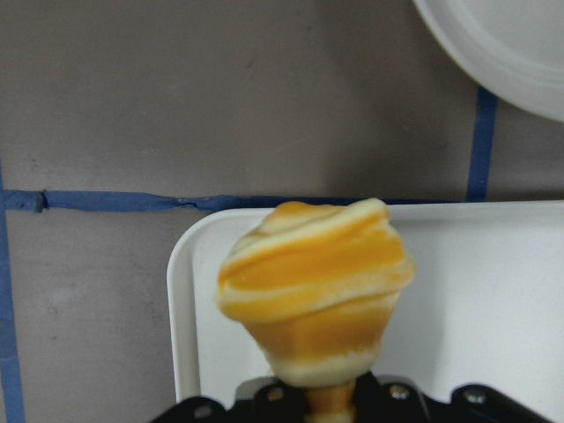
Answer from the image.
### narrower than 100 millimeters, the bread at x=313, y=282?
Yes.

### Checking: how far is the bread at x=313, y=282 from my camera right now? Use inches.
Around 4.7 inches.

